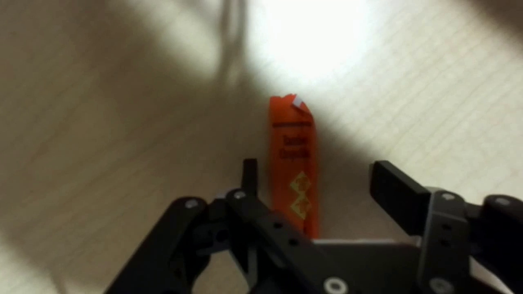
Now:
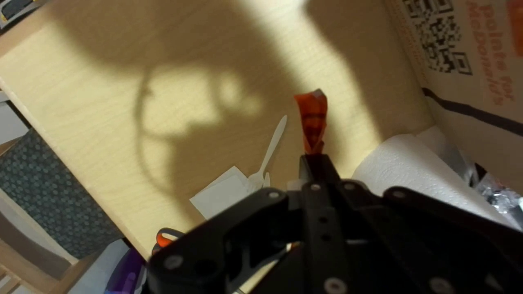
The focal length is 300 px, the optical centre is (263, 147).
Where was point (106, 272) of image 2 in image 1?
out of view
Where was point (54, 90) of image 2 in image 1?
out of view
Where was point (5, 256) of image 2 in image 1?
out of view
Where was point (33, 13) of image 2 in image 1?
out of view
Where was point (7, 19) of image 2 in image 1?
out of view
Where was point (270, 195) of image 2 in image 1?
on the gripper
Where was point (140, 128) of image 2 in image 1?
out of view
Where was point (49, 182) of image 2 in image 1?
out of view
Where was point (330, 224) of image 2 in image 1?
on the gripper
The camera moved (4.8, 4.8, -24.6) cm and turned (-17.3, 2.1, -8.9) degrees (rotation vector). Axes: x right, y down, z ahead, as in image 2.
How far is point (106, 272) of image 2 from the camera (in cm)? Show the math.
Match in image 1: out of view, so can't triangulate
Depth by eye ≈ 114.3 cm
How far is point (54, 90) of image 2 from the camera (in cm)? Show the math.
Match in image 1: out of view, so can't triangulate
Depth by eye ≈ 42.6 cm
